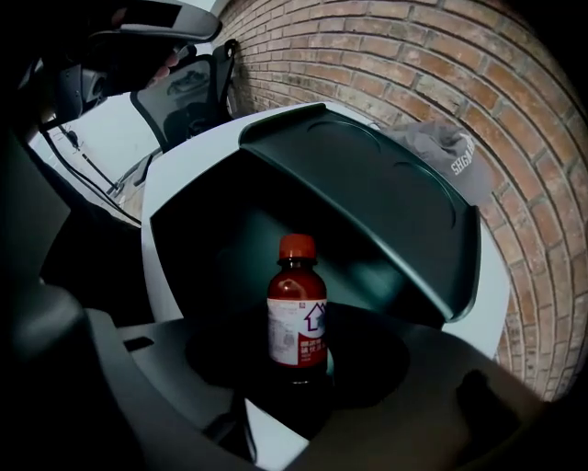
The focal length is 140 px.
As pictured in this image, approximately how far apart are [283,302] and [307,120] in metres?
0.192

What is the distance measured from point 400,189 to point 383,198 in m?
0.024

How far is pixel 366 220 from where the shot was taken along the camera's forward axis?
86 millimetres

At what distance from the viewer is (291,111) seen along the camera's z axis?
13.2 cm

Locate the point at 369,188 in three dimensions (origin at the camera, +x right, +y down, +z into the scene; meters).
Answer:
(0.057, -0.037, 0.098)

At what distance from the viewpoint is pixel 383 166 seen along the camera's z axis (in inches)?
4.33

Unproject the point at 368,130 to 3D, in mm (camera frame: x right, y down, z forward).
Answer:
(90, -131, 137)

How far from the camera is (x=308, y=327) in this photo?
78 mm

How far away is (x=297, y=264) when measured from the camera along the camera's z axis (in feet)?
0.311

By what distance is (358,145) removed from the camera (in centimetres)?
12.2

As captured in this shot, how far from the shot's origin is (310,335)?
77mm

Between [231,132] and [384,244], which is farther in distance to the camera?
[231,132]

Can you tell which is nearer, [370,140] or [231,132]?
[370,140]

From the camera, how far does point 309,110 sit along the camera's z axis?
144 mm

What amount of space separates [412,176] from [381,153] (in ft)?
0.127

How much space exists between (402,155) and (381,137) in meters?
0.035

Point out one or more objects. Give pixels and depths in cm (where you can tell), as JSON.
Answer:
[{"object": "small brown bottle", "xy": [296, 317], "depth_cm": 7.8}, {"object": "dark green box", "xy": [231, 249]}]
